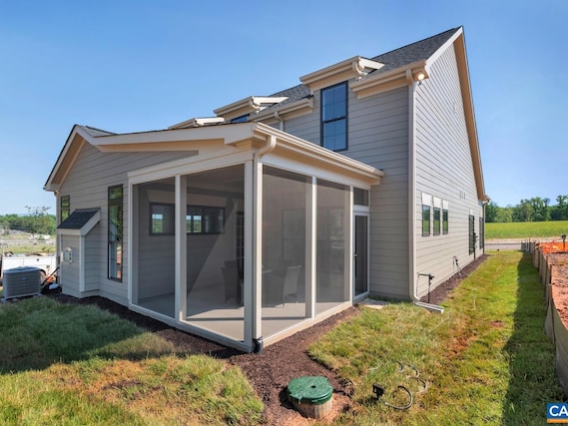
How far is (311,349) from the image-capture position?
4012 millimetres

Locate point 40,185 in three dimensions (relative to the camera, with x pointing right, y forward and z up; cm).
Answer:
(-788, 912, 90)

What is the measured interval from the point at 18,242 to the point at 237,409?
30368 mm

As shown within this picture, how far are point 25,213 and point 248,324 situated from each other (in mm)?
80554

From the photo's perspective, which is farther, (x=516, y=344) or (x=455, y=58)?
(x=455, y=58)

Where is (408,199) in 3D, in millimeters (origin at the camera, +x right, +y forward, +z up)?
(2763, 6572, 312)

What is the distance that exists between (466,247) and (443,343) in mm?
9540

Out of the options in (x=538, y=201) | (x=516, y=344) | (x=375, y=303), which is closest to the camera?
(x=516, y=344)

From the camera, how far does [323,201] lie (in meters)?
5.52

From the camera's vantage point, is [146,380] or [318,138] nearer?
[146,380]

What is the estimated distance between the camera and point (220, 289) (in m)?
7.39

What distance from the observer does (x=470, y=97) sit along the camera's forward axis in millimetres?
11240

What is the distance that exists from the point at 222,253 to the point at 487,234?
1718 inches

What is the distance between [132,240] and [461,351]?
6.13 metres

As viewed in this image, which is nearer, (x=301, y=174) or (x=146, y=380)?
(x=146, y=380)

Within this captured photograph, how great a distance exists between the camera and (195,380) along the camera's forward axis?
3249 millimetres

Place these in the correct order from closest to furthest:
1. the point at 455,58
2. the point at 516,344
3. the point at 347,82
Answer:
the point at 516,344 < the point at 347,82 < the point at 455,58

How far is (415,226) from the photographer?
6537 mm

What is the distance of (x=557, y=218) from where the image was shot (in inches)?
2558

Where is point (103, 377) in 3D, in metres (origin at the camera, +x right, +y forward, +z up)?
(-2.13, 3.35, -1.94)

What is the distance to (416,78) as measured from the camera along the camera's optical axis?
21.0ft

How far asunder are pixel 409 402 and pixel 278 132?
3369 millimetres

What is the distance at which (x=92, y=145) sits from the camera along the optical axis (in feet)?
23.1
